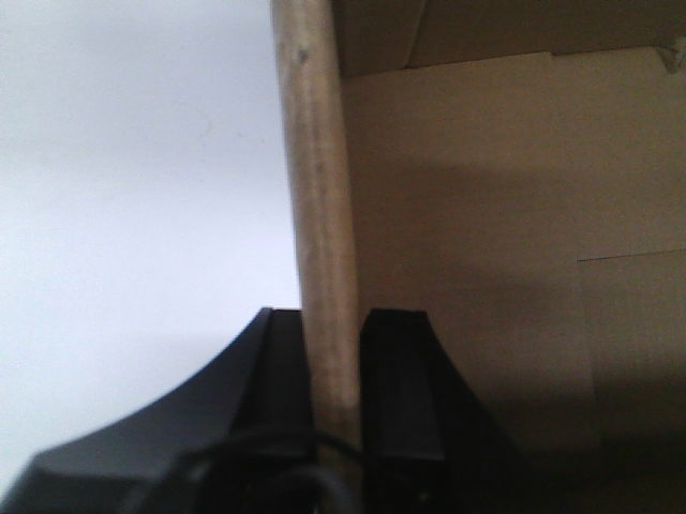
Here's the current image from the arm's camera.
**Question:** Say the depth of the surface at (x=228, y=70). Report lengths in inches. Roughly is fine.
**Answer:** 17 inches

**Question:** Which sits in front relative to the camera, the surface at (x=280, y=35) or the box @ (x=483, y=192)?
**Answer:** the surface at (x=280, y=35)

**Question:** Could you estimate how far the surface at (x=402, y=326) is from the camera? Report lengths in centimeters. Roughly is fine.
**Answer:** 11 centimeters

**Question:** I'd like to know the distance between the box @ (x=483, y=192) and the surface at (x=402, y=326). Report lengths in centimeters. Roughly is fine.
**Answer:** 21 centimeters

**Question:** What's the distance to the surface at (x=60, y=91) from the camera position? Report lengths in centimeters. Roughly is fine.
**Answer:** 41 centimeters

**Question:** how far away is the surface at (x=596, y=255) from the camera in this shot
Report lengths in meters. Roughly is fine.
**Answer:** 0.30 meters

